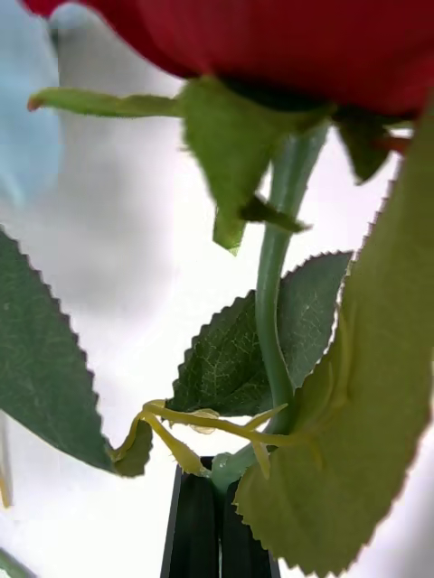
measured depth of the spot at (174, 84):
13.7 cm
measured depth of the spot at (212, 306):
16.5 cm
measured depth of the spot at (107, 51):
13.4 cm
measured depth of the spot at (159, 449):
18.8 cm
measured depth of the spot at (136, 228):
15.4 cm
